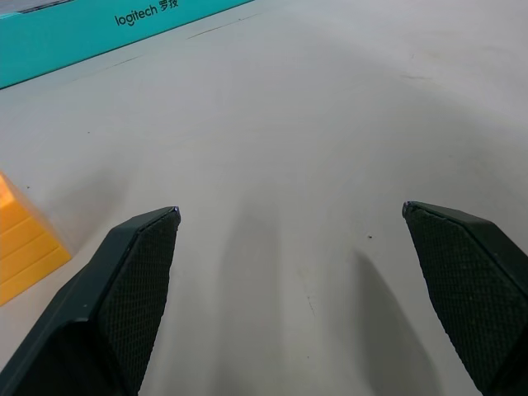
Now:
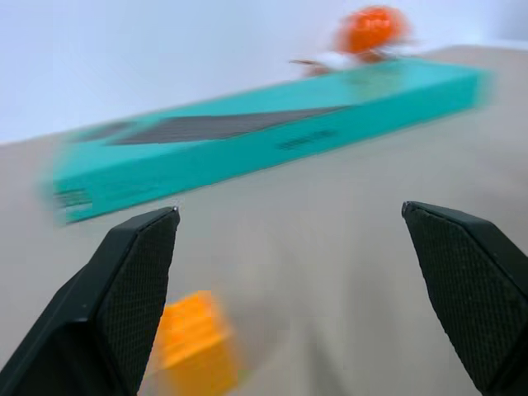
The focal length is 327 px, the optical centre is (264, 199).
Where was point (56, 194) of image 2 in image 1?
out of view
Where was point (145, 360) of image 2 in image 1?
on the gripper
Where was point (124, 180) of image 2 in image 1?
out of view
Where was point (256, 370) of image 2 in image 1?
hidden
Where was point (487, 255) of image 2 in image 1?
on the gripper
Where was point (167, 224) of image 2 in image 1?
on the gripper
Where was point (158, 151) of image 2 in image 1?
out of view
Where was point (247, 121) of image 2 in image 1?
out of view
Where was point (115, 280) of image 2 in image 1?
on the gripper
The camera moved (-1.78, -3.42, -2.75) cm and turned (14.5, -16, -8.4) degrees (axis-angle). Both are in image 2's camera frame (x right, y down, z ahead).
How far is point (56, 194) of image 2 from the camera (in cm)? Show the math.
In image 1: out of view, so can't triangulate
Estimated depth ≈ 30.2 cm
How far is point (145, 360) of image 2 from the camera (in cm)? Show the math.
In image 1: it moves with the camera, so can't triangulate
Estimated depth ≈ 7.3 cm
